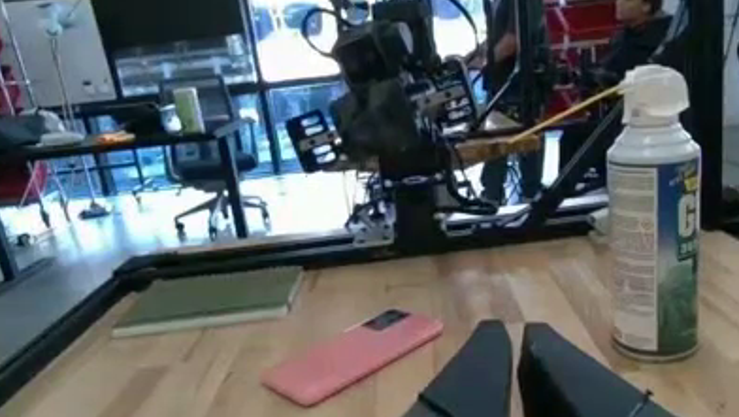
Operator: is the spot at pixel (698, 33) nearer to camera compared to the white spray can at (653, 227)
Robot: Nope
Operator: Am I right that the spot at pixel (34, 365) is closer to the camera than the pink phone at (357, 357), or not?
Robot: Nope
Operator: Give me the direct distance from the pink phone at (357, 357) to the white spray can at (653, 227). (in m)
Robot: 0.262m
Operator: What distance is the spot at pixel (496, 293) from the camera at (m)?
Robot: 0.595m
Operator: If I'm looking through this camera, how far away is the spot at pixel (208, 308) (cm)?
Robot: 67.0cm
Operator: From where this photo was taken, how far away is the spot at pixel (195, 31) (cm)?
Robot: 427.0cm
